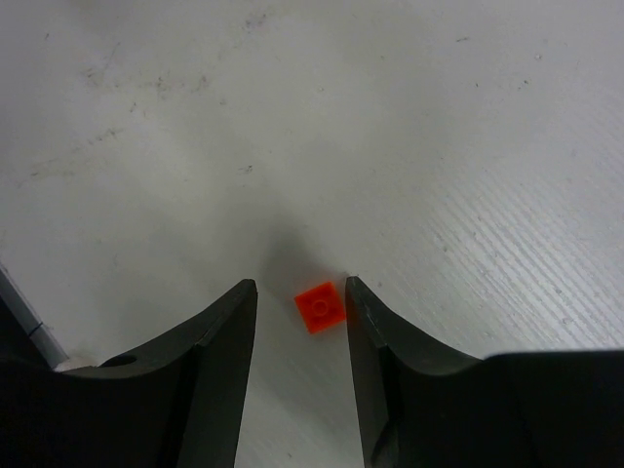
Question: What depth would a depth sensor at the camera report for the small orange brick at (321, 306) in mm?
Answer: Its depth is about 151mm.

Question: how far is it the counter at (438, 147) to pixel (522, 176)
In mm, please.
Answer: 33mm

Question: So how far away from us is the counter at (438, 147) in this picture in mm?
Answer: About 150mm.

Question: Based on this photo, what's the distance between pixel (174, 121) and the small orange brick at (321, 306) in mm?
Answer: About 101mm.

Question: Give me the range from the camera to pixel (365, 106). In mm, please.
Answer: Around 155mm.

